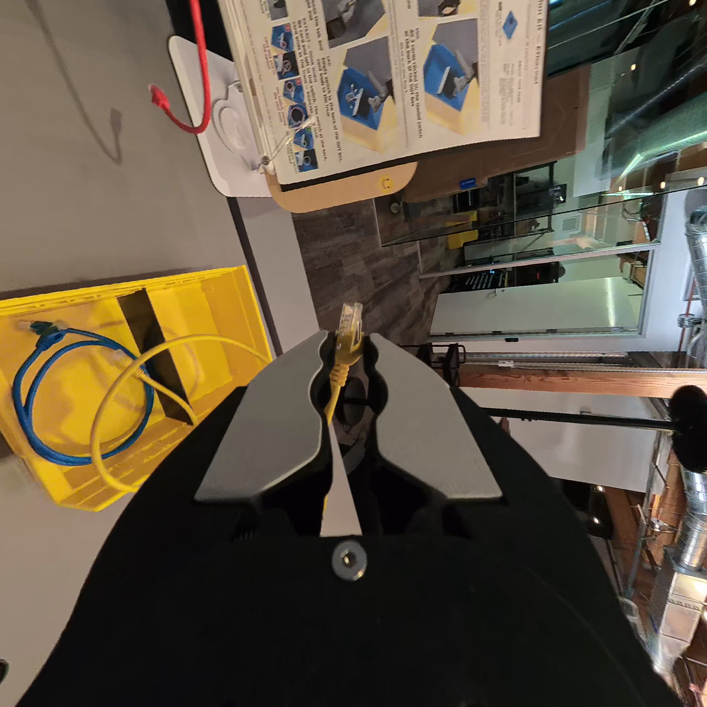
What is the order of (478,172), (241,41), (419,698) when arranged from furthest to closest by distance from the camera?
(478,172) → (241,41) → (419,698)

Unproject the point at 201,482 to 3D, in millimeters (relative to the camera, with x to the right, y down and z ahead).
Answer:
(-34, 29, 67)

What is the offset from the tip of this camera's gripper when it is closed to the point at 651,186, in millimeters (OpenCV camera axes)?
(3081, -1713, 2916)

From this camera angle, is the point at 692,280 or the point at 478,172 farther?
the point at 692,280

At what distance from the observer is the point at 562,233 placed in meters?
4.665

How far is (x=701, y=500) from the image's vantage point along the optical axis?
2.927 meters

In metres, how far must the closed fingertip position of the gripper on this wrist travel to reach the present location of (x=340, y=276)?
2.200

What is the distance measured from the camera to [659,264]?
2.989m

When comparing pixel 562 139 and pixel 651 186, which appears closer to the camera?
pixel 562 139

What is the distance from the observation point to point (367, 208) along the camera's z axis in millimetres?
2684

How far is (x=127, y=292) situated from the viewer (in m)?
0.363

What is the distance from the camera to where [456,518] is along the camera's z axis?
61mm

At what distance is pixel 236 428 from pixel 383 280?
9.926ft

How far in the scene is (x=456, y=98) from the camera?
1.359 feet

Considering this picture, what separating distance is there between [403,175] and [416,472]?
1.604ft

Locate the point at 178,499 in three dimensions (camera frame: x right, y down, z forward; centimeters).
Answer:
(-3.8, 3.1, 6.4)

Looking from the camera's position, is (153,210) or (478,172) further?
(478,172)

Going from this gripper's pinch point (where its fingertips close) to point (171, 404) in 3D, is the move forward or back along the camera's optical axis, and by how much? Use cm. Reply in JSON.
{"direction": "forward", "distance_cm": 29.2}

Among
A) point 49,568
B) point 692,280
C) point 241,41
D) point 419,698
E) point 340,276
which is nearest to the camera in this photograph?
point 419,698

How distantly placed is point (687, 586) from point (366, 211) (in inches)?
202.24

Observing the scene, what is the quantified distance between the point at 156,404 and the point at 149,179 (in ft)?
1.085

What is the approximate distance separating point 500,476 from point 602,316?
4672 millimetres

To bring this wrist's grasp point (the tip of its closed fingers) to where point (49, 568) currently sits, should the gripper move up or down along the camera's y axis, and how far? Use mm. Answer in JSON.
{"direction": "down", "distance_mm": 255}

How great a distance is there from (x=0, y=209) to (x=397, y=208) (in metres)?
3.197

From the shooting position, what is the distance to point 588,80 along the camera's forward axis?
212.1 centimetres

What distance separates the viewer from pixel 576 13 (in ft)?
14.483

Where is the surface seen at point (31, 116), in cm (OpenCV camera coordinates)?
(-35.6, -26.2, 32.8)
